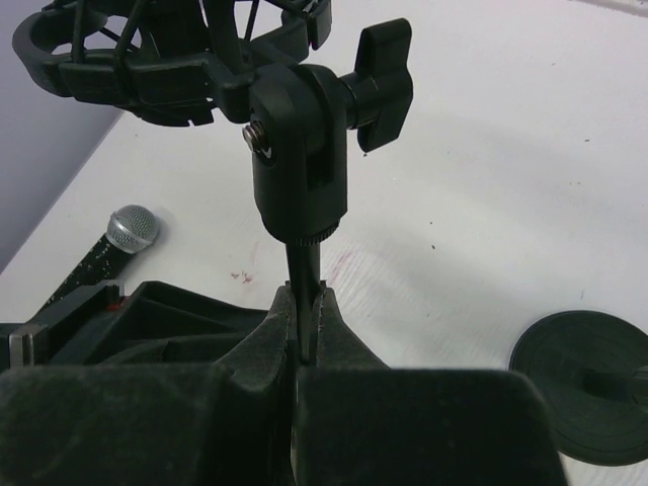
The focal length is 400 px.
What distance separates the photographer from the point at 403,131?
408mm

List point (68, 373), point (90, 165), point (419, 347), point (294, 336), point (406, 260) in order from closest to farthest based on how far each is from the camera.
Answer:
point (68, 373) → point (294, 336) → point (419, 347) → point (406, 260) → point (90, 165)

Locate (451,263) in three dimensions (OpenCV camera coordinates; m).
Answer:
(0.111, 0.017, 0.356)

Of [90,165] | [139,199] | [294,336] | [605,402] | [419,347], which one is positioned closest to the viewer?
[294,336]

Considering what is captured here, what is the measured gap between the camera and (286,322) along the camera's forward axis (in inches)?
4.21

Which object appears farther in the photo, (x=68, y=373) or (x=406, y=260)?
(x=406, y=260)

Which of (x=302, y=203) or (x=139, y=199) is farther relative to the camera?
(x=139, y=199)

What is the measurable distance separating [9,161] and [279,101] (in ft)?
1.94

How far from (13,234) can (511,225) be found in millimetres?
642

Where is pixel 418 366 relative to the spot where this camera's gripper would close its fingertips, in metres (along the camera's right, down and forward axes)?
(0.085, 0.084, 0.190)

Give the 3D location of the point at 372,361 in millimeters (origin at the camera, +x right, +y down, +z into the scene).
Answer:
(9, 24, 81)

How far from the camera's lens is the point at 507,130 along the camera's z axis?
376mm

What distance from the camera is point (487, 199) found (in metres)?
0.36

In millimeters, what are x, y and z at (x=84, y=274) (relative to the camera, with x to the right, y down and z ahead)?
(-266, 33, 433)

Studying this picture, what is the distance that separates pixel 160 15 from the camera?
115 millimetres

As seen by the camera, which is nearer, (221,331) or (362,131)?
(362,131)

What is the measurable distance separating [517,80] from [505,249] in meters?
0.17

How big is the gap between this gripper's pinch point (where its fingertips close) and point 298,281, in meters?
0.03

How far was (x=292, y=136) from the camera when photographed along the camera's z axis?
0.283 feet

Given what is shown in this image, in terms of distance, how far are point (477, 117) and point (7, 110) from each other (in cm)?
55.1

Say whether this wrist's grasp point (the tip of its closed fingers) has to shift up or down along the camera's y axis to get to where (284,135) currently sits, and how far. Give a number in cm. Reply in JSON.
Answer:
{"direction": "up", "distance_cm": 4.3}

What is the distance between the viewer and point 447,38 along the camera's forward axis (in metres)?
0.42

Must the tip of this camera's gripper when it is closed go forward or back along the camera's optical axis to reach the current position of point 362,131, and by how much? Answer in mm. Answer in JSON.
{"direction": "back", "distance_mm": 38}

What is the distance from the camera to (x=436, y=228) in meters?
0.37

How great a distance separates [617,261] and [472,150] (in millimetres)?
155

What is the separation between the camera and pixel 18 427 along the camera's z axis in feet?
0.10

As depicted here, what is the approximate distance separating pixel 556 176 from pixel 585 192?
0.03m
